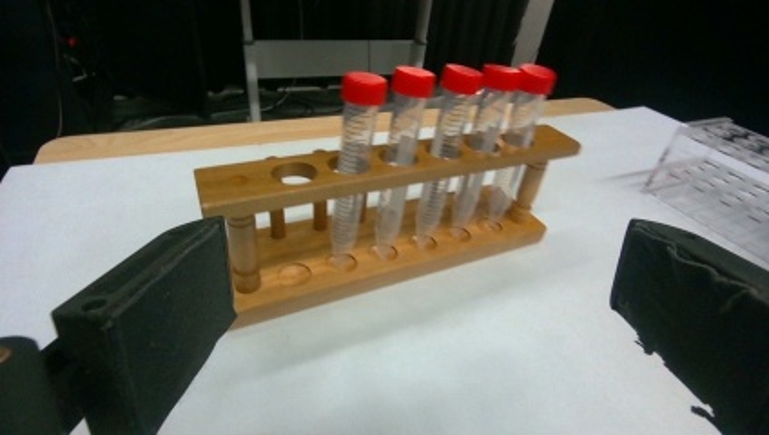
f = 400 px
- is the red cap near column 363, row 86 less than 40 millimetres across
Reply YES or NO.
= YES
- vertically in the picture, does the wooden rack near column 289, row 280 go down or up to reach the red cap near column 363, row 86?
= up
